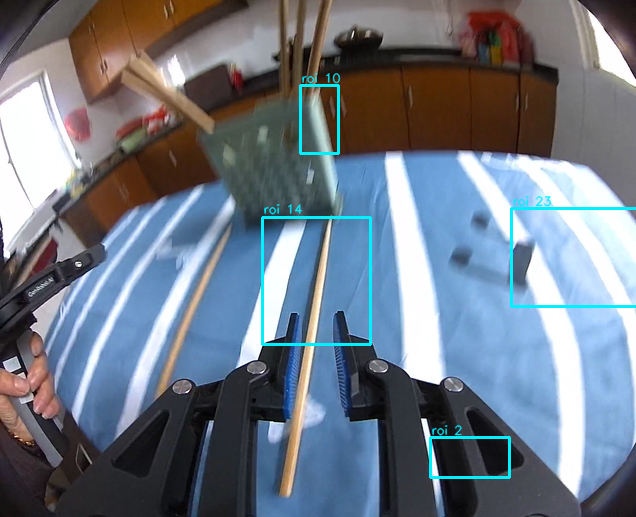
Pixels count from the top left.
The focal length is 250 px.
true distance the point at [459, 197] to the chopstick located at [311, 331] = 9.5 in
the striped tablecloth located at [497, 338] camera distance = 5.6 in
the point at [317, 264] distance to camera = 9.5 in
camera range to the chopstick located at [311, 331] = 7.4 in
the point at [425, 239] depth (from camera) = 9.1 in
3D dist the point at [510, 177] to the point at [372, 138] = 45.4 in
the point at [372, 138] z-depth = 50.3 in
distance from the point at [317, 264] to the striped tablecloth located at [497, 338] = 7.0 in
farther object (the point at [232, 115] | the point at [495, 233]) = the point at [232, 115]
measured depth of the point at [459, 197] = 10.5 in
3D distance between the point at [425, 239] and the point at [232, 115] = 55.9 in
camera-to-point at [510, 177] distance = 10.9 in
